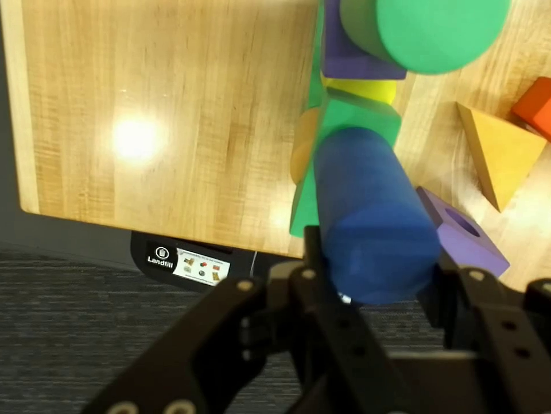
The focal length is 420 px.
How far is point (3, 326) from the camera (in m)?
1.824
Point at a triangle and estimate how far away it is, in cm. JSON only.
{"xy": [507, 148], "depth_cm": 35.4}
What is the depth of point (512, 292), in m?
0.126
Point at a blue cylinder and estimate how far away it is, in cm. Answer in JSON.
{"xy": [376, 226], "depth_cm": 13.7}
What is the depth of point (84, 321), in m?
1.792
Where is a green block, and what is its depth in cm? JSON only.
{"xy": [349, 111], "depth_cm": 19.8}
